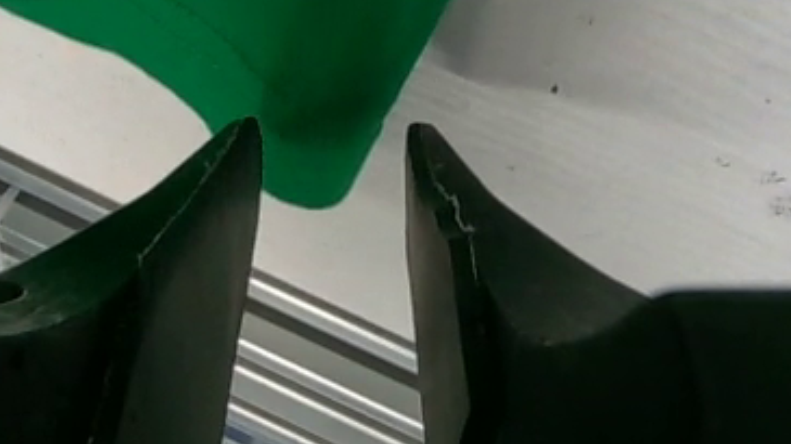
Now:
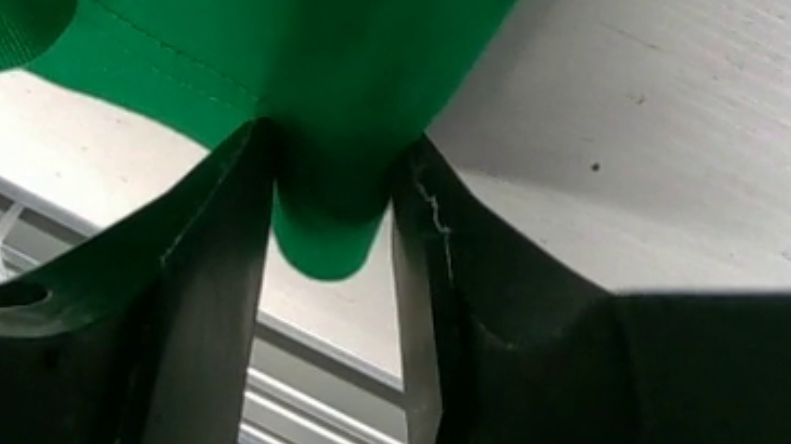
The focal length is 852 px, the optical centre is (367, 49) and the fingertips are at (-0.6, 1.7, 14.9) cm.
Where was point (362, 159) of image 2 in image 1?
[348, 96]
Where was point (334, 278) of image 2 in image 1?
[322, 206]
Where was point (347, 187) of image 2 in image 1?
[339, 116]
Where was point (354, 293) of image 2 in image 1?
[342, 240]
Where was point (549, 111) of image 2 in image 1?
[515, 36]
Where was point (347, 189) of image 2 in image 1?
[339, 118]
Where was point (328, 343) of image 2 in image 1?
[317, 312]
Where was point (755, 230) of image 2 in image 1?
[693, 138]
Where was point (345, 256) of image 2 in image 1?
[332, 181]
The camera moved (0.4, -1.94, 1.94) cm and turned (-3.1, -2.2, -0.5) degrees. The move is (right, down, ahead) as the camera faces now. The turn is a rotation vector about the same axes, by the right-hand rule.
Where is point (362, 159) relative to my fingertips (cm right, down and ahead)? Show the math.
Match in image 1: (348, 96)
Lens distortion: small
Corrected for the turn = (348, 96) rotated by (3.1, 2.2, 0.5) degrees = (381, 50)
Parallax in y = 50 - 159 = -109 px
Pixels from centre = 50 - 49 = 1 px
Depth = (focal length * move down - pixels from centre * move ahead) / parallax = (852 * (-1.94) - 1 * 1.94) / (-109) = (-1652.88 - 1.94) / (-109) = -1654.82 / (-109) = 15.2 cm
Right of the camera = (x - centre x) * depth / focal length = (362 - 367) * 15.2 / 852 = -0.1 cm
Down from the camera = (y - centre y) * depth / focal length = (159 - 49) * 15.2 / 852 = 2.0 cm
From the fingertips = (right, down, depth) - fingertips = (-0.1, 2.0, 15.2) - (-0.6, 1.7, 14.9) = (0.5, 0.3, 0.3) cm
Between the fingers? yes
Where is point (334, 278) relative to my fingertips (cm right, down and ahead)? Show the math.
Match in image 1: (322, 206)
Lens distortion: small
Corrected for the turn = (322, 206) rotated by (3.1, 2.2, 0.5) degrees = (354, 158)
Parallax in y = 158 - 278 = -120 px
Pixels from centre = 158 - 49 = 109 px
Depth = (focal length * move down - pixels from centre * move ahead) / parallax = (852 * (-1.94) - 109 * 1.94) / (-120) = (-1652.88 - 211.46) / (-120) = -1864.34 / (-120) = 15.5 cm
Right of the camera = (x - centre x) * depth / focal length = (334 - 367) * 15.5 / 852 = -0.6 cm
Down from the camera = (y - centre y) * depth / focal length = (278 - 49) * 15.5 / 852 = 4.2 cm
From the fingertips = (right, down, depth) - fingertips = (-0.6, 4.2, 15.5) - (-0.6, 1.7, 14.9) = (0.0, 2.5, 0.6) cm
Between the fingers? no
